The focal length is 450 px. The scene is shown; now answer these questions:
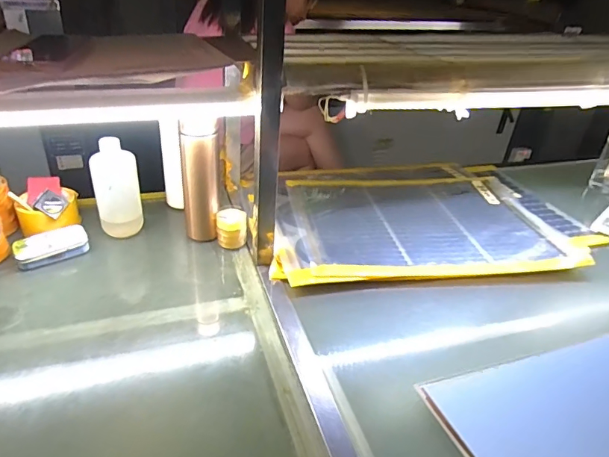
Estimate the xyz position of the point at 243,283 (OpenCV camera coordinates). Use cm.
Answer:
(-9.7, 8.7, 70.2)

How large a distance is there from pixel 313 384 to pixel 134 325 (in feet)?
0.853

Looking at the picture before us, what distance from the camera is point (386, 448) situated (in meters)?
0.576

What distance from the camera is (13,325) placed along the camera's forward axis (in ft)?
1.992

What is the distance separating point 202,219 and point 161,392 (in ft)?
1.083

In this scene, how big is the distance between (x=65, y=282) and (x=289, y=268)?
35.3cm

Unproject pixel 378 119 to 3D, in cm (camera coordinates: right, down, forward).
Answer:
(34.7, -51.8, 216.0)

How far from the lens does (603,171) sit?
3.654ft

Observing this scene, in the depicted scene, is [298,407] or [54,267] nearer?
[298,407]

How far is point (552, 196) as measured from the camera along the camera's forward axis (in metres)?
1.203

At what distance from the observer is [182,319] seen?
0.631 m

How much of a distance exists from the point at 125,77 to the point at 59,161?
53.45 inches

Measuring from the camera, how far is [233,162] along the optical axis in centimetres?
94.5

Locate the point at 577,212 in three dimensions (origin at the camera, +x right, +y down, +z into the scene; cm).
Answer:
(68.9, -4.1, 119.2)

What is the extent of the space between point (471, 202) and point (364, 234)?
0.995 feet

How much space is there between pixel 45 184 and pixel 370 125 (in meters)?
1.633

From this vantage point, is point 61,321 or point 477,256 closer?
point 61,321

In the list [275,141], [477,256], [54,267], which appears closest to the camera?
[275,141]

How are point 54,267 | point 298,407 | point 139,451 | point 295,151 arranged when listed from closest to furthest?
point 139,451 → point 298,407 → point 54,267 → point 295,151

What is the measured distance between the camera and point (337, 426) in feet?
1.635

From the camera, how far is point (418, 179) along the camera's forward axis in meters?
1.113

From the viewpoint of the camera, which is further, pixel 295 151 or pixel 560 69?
pixel 295 151

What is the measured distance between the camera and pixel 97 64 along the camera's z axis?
1.881 feet
